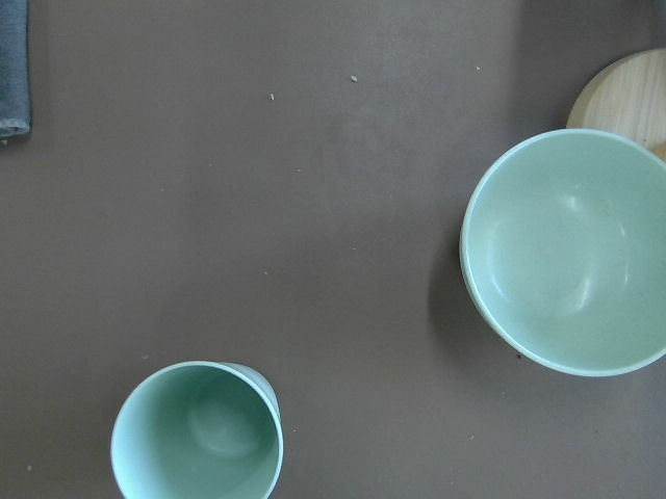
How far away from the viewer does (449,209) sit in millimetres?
318

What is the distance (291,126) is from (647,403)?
0.954 ft

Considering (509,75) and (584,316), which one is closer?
(584,316)

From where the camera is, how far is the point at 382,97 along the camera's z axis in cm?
32.8

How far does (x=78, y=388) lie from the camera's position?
0.299 meters

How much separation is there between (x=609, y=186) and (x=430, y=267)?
11.6cm

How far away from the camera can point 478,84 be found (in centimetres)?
33.0

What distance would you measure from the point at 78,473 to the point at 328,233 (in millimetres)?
213

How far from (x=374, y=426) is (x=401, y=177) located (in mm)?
161

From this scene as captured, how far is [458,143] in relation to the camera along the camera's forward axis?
32.4 centimetres

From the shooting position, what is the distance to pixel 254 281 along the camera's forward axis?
0.310 metres

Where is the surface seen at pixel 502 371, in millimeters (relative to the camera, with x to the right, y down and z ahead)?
(106, 78, 304)

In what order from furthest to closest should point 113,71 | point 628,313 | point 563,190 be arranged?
point 113,71, point 563,190, point 628,313

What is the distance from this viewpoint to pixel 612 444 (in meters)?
0.299

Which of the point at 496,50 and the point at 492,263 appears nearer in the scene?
the point at 492,263

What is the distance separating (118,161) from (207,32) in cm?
10.8

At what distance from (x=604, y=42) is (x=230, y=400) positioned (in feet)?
1.148

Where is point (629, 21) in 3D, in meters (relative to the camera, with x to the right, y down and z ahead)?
(0.208, -0.160, 0.338)

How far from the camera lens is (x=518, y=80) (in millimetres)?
331

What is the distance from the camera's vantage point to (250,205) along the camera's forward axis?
31.6cm

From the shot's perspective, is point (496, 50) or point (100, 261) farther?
point (496, 50)

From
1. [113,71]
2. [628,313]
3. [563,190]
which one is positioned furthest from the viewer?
[113,71]

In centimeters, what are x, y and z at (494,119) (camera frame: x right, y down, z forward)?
(10.9, -8.8, 32.7)
